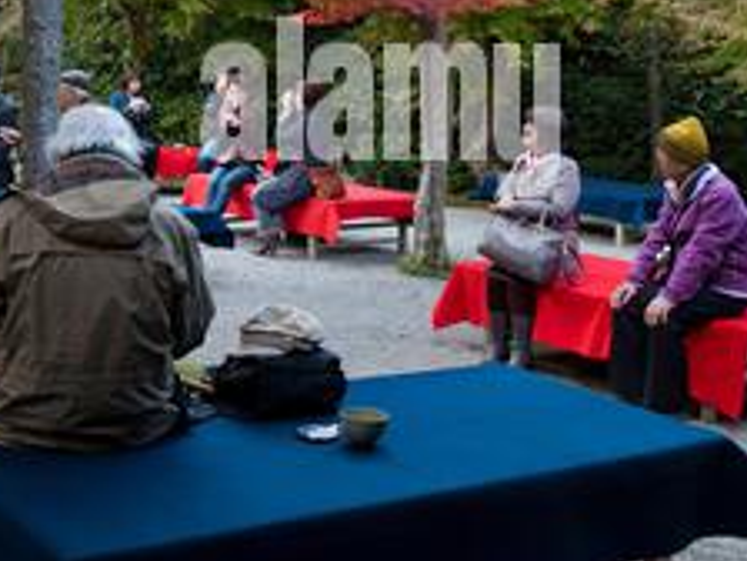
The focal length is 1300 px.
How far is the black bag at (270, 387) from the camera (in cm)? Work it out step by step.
Edges: (210, 393), (347, 381)
Actual span ≈ 36.9 cm
Span in the image = sqrt((347 - 210)^2 + (393 - 381)^2) = 138 px
Depth = focal length * actual span / span in the image = 1300 * 36.9 / 138 = 347.6 cm
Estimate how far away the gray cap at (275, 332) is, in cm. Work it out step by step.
Edges: (237, 339), (322, 329)
Actual span ≈ 24.0 cm
Span in the image = sqrt((322 - 237)^2 + (339 - 329)^2) = 86 px
Depth = focal length * actual span / span in the image = 1300 * 24.0 / 86 = 362.8 cm
